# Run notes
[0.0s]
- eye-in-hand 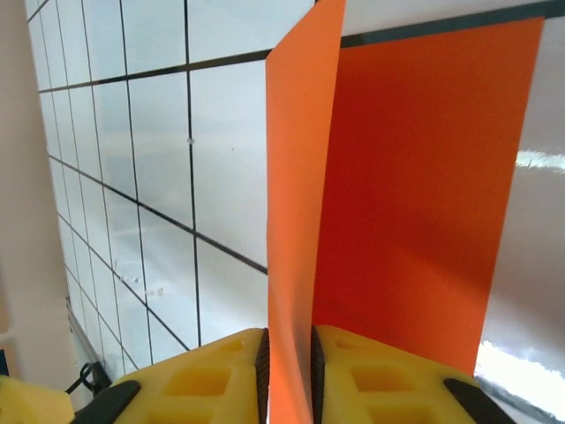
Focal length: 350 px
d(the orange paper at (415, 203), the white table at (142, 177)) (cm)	23.1
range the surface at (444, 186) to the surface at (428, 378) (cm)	5.8
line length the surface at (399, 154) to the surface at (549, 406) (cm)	7.9
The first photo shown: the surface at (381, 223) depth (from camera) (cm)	12.0
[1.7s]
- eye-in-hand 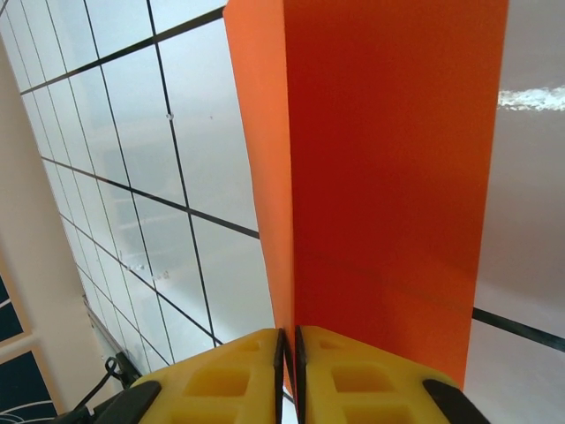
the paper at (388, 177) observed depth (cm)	10.7
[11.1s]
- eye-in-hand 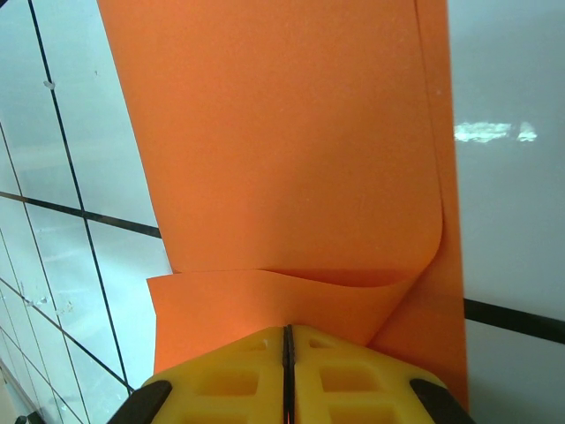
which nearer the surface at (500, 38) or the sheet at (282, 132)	surface at (500, 38)
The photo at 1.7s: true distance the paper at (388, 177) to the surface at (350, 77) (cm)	3.2
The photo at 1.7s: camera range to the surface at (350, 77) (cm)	10.3
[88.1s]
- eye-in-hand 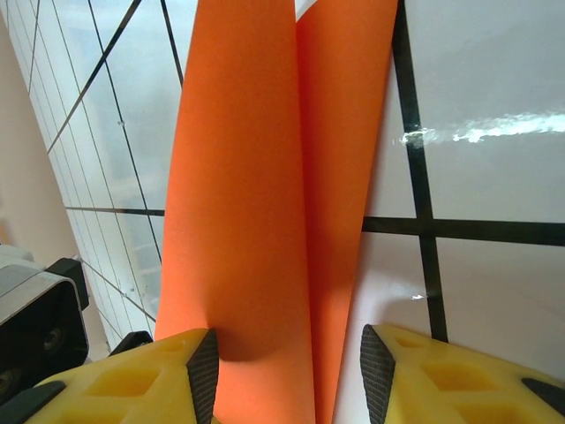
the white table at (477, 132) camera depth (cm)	6.2
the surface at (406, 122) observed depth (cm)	7.1
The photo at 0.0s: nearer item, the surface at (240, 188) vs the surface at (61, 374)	surface at (240, 188)
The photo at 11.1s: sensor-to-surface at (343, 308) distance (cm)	8.0
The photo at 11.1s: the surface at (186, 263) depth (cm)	11.8
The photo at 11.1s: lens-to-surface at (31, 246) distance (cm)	24.8
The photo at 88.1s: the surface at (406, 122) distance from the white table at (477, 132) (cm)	1.4
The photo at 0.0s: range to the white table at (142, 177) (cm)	27.9
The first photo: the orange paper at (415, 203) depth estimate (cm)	10.9
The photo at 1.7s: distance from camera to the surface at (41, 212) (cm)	62.6
